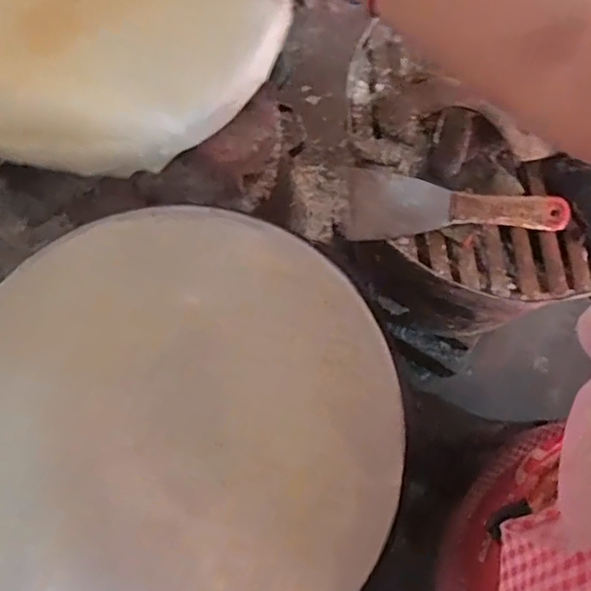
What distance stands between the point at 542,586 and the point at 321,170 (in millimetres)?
1259

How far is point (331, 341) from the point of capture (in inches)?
19.71

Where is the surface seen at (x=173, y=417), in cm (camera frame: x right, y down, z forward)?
(-9.5, 9.5, 48.8)

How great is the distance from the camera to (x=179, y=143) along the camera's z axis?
1.830 ft

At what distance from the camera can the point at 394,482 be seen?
1.582ft

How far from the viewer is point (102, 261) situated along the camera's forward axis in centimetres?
52.6

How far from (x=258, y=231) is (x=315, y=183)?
0.944 meters

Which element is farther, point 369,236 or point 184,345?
point 369,236

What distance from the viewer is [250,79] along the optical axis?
587mm

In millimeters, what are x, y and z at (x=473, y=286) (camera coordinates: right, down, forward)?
(184, -10, 608)

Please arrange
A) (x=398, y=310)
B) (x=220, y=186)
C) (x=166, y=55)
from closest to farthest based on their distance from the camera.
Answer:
(x=166, y=55) → (x=220, y=186) → (x=398, y=310)

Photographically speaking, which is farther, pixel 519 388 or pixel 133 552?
pixel 519 388

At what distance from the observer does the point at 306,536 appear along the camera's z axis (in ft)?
1.552

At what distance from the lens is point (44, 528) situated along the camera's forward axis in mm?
476

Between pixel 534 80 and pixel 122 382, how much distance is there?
37.4 cm

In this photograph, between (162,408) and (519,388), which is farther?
(519,388)

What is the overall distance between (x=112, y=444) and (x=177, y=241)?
0.172m

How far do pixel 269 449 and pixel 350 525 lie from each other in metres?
0.086

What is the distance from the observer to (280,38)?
58.8 centimetres

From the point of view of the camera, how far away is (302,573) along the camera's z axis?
470 millimetres

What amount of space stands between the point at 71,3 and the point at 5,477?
423mm

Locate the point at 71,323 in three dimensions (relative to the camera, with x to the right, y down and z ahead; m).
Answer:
(-0.182, 0.022, 0.509)

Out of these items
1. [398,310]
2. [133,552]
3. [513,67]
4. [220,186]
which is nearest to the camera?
[513,67]
